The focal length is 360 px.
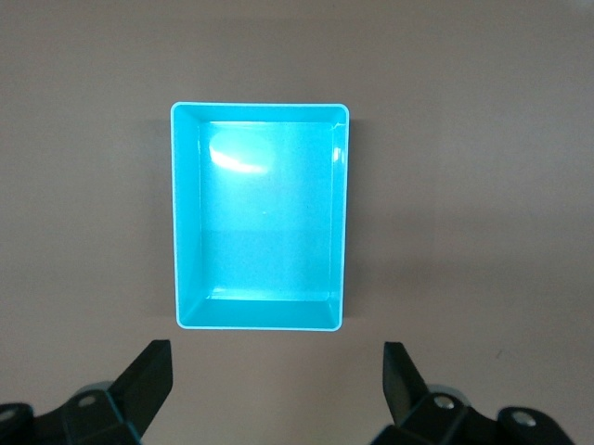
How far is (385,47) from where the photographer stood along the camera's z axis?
56.6 cm

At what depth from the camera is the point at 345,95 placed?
0.576 m

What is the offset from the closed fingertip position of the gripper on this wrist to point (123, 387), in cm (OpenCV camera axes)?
(-4.7, -1.0, -4.8)

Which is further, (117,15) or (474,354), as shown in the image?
(474,354)

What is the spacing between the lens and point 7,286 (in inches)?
24.20

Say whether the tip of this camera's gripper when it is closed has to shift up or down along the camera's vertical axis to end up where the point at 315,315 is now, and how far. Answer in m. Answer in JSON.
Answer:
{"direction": "down", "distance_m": 0.078}

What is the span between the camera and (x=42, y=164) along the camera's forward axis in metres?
0.588

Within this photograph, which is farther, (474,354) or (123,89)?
(474,354)

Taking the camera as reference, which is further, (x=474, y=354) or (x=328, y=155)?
(x=474, y=354)

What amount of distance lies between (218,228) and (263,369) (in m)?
0.263

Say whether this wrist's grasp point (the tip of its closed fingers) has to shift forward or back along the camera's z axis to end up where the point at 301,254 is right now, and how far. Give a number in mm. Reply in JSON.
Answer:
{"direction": "forward", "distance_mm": 447}

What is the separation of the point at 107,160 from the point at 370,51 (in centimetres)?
46.2

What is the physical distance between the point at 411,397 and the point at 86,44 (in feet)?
2.221

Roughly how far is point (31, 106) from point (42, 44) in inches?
3.82

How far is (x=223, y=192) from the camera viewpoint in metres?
0.596

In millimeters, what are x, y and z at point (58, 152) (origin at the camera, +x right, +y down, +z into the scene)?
(-397, -122, 585)

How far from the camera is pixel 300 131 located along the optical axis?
583 millimetres

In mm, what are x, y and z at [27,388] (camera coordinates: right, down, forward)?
(-489, 292, 641)

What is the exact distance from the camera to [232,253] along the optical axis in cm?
61.1

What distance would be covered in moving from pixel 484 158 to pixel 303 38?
13.89 inches

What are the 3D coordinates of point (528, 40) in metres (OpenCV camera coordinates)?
(0.362, -0.295, 0.565)

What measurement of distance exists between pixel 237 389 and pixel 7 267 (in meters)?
0.448

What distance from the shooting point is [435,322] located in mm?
628

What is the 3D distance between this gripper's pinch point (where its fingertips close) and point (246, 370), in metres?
0.520

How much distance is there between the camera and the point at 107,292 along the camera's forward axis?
2.027 ft
